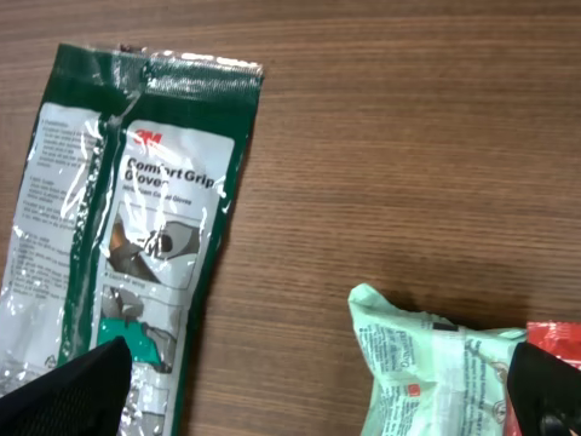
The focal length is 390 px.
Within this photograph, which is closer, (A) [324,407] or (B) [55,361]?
(A) [324,407]

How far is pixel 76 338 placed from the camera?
234mm

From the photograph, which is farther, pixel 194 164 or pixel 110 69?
pixel 110 69

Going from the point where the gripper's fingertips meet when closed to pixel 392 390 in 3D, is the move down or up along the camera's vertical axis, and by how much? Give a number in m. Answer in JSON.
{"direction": "down", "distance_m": 0.042}

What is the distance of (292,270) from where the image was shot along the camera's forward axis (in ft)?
0.71

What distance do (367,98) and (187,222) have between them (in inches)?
4.62

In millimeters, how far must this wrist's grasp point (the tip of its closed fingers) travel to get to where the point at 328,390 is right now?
132

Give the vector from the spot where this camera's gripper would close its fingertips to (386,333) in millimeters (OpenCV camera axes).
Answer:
(36, 17, 77)

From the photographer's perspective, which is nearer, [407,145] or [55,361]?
[407,145]

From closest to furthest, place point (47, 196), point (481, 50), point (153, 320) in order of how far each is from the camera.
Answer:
point (481, 50), point (153, 320), point (47, 196)

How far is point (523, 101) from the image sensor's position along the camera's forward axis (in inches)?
7.37

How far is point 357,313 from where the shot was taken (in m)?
0.18

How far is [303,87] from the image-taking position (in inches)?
8.52

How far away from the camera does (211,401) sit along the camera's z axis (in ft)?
0.75

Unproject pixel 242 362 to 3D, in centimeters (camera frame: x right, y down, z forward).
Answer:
(-2.6, 8.2, 22.4)

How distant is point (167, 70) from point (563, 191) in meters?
0.22

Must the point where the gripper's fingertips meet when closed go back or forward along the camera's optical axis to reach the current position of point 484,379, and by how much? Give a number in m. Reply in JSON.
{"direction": "forward", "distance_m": 0.062}

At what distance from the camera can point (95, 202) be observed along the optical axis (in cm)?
22.9

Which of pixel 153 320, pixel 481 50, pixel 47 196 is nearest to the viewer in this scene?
pixel 481 50

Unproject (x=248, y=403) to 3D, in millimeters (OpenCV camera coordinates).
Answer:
(-23, 105, 223)

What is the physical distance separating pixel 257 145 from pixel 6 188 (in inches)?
6.78

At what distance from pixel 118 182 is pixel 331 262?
12.7 centimetres

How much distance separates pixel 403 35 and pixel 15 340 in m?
0.28

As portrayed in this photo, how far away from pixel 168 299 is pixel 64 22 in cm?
18.9

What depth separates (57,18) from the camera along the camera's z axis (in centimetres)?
25.8

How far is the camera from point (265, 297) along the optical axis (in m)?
0.22

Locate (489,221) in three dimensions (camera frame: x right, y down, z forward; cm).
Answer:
(10.1, 0.2, 19.1)
